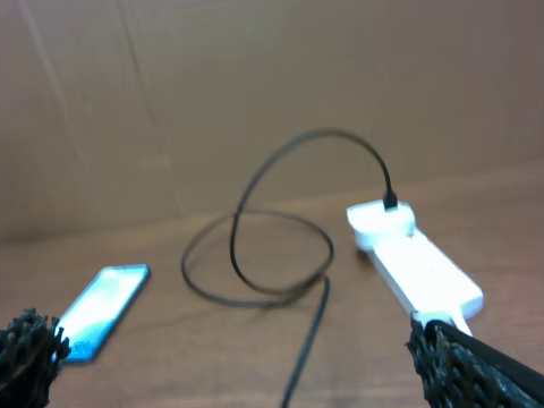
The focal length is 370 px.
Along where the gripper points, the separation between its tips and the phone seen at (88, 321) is 0.252 m.
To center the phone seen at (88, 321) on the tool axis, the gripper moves 0.178 m left and 0.227 m down.
